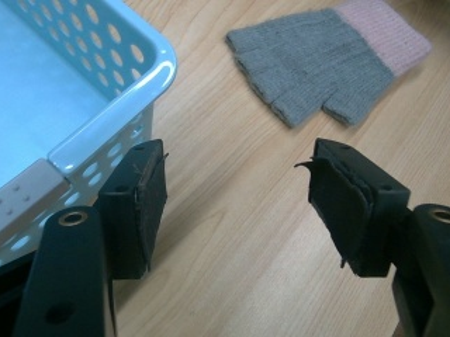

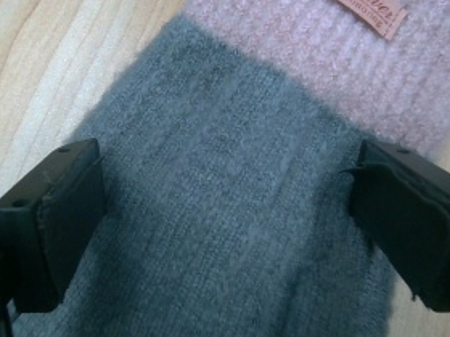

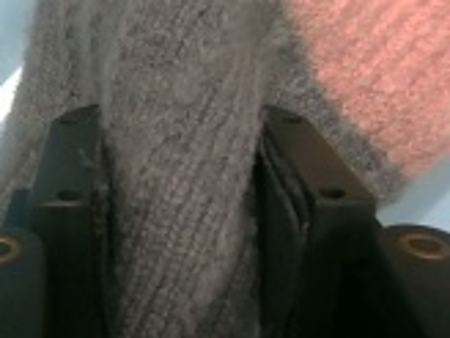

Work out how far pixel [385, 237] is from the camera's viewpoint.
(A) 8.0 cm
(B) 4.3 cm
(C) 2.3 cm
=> (A) 8.0 cm
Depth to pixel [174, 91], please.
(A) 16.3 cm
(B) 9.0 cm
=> (B) 9.0 cm
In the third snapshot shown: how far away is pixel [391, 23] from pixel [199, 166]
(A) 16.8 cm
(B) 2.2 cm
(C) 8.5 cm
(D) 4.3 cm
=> (D) 4.3 cm
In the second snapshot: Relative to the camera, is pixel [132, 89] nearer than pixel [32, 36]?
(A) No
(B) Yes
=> (B) Yes
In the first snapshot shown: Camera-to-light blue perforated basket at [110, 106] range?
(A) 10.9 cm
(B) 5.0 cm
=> (A) 10.9 cm
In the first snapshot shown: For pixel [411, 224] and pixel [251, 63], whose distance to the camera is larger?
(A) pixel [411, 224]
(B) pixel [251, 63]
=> (B) pixel [251, 63]
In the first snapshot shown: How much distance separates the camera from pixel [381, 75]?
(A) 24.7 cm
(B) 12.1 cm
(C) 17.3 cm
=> (A) 24.7 cm
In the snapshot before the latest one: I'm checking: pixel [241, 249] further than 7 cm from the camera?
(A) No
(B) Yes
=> (B) Yes
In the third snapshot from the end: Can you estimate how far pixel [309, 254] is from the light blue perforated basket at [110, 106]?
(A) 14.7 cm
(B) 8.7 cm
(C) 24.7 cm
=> (A) 14.7 cm
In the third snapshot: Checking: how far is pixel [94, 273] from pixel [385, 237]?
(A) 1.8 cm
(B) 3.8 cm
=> (B) 3.8 cm
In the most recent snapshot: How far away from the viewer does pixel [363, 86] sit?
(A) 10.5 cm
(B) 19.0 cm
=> (A) 10.5 cm
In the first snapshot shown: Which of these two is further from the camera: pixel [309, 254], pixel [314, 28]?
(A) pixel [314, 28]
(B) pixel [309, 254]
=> (A) pixel [314, 28]
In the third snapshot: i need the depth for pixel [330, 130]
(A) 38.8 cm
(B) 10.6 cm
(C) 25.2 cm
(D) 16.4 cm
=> (B) 10.6 cm
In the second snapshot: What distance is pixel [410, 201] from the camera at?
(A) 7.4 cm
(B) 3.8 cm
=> (A) 7.4 cm
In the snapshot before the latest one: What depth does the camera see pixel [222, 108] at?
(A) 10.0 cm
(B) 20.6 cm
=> (A) 10.0 cm
